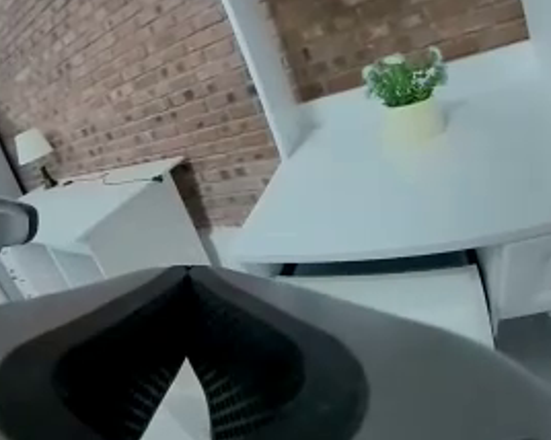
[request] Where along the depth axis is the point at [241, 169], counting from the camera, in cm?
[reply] Approx. 122.7 cm
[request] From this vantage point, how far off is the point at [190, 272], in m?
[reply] Approx. 0.109 m
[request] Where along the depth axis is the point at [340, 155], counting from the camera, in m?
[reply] Approx. 0.718 m
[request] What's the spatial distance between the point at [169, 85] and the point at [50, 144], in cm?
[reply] Approx. 104.9 cm
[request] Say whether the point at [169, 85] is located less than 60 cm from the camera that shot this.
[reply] Nope
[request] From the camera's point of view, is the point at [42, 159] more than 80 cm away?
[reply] Yep
